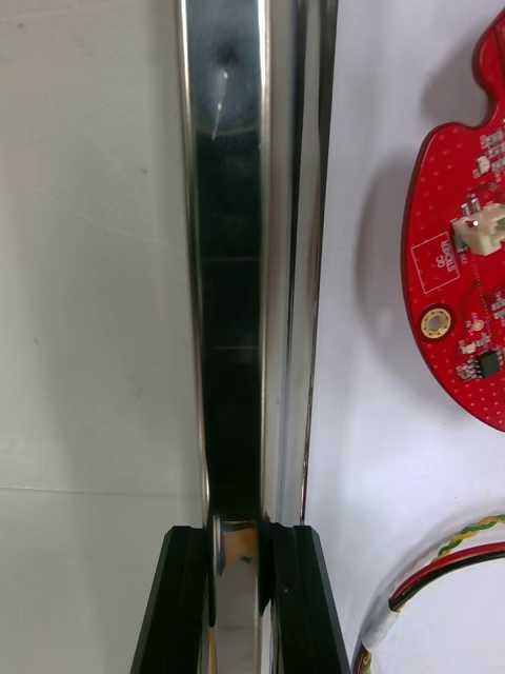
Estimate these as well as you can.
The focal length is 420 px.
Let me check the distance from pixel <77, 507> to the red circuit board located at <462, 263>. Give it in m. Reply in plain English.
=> Pixel <77, 507> and the red circuit board located at <462, 263> are 0.121 m apart.
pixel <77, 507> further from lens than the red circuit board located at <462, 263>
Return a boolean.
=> true
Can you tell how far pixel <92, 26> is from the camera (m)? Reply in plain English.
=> The depth of pixel <92, 26> is 0.076 m.
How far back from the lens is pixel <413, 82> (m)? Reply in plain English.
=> The depth at pixel <413, 82> is 0.076 m.
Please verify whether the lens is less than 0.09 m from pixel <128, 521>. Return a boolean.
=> false
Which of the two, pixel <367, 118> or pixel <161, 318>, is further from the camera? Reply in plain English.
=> For pixel <367, 118> versus pixel <161, 318>, the deeper object is pixel <161, 318>.
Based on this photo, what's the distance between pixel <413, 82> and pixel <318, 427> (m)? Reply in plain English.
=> The distance from pixel <413, 82> to pixel <318, 427> is 0.078 m.
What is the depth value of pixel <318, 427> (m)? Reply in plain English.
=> Measured from the camera, pixel <318, 427> is 0.107 m away.
